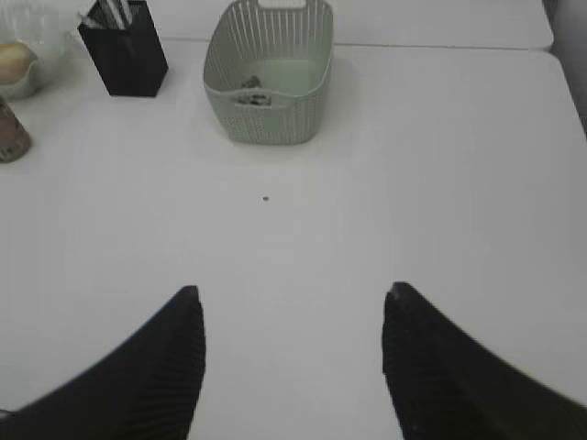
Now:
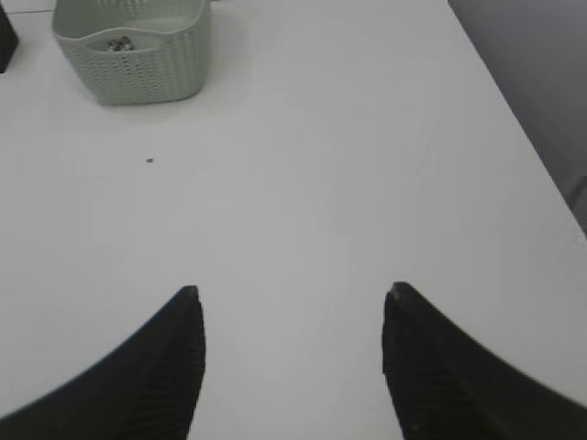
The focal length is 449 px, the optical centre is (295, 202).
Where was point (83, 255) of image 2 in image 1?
[205, 275]
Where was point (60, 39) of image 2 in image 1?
[207, 90]
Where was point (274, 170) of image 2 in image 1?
[369, 224]
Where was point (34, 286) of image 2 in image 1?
[167, 295]
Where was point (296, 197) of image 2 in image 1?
[385, 254]
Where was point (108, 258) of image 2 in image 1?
[224, 282]
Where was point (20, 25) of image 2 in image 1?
[170, 52]
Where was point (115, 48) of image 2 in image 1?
[251, 101]
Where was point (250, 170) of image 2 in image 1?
[348, 221]
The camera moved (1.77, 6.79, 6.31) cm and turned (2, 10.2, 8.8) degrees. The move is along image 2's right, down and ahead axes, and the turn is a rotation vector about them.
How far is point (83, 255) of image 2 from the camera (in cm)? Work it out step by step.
In image 1: (205, 275)
Lens distortion: small
With the camera's turn undone = (205, 275) rotated by (-2, -10.2, -8.8) degrees = (132, 315)
Parallax in y = 315 − 255 = 60 px
Pixels from centre = 315 − 202 = 113 px
Depth = (focal length × move down − pixels from centre × move ahead) / parallax = (449 × 6.79 − 113 × 6.31) / 60 = (3048.71 − 713.03) / 60 = 2335.68 / 60 = 38.9 cm
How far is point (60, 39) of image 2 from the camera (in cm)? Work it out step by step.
In image 1: (207, 90)
Lens distortion: small
With the camera's turn undone = (207, 90) rotated by (-2, -10.2, -8.8) degrees = (105, 122)
Parallax in y = 122 − 39 = 83 px
Pixels from centre = 122 − 202 = -80 px
Depth = (focal length × move down − pixels from centre × move ahead) / parallax = (449 × 6.79 − (-80) × 6.31) / 83 = (3048.71 − (-504.8)) / 83 = 3553.51 / 83 = 42.8 cm
